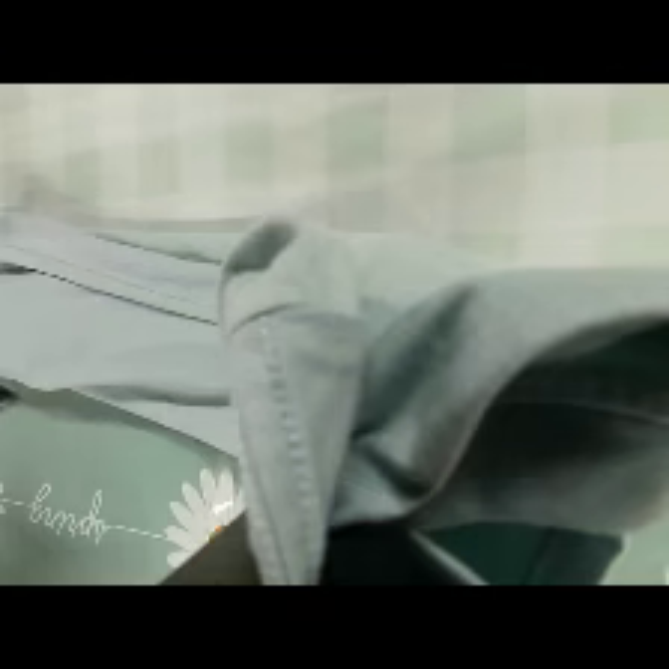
[request] So how far away from us is the spot at 70,228 in this picture in centimeters?
[reply] 54 centimeters
[request] For this image, determine the depth of the spot at 598,210. Use centimeters.
[reply] 34 centimeters
[request] What's the depth of the spot at 518,213 in this frame in centimeters?
[reply] 36 centimeters
[request] Has the spot at 117,551 got more than 100 centimeters of space between it and the camera? Return a boolean.
[reply] False
[request] Depth order question: does the spot at 165,419 come after the spot at 580,225 going away from the camera? Return a boolean.
[reply] True
[request] Please report the distance between the lens and the spot at 171,213. Use centimeters.
[reply] 48 centimeters
